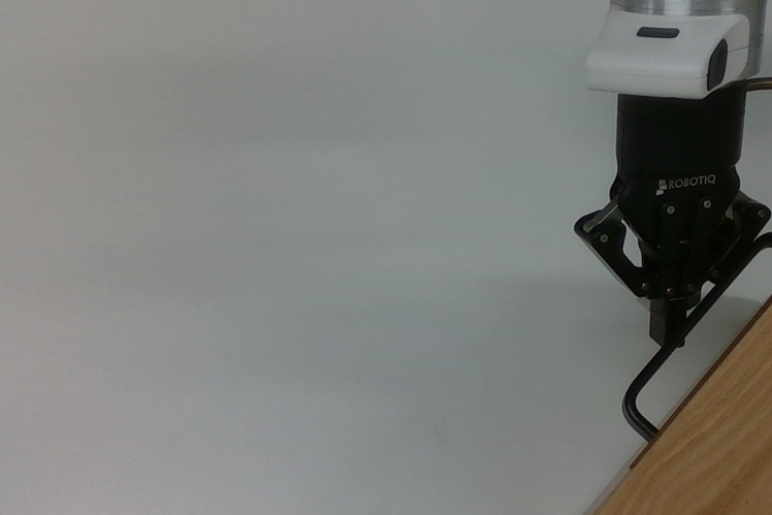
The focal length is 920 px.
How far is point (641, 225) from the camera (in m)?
0.560
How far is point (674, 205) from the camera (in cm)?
55.2
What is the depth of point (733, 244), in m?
0.584
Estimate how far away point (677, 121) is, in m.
0.520
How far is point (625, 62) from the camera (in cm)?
47.0
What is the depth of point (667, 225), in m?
0.555
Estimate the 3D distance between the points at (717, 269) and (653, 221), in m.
0.061
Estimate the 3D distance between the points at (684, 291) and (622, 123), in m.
0.118
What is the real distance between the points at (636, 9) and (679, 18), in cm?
2.7
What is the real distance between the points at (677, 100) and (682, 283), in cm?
12.8
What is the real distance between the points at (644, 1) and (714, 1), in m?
0.037
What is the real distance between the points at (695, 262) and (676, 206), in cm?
4.5
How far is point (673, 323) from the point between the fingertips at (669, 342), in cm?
2.3
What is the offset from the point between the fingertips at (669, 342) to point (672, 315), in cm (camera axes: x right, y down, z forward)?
-0.2, -2.0, -2.0
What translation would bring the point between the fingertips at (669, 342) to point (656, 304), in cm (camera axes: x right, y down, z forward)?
-1.2, -2.7, -2.0
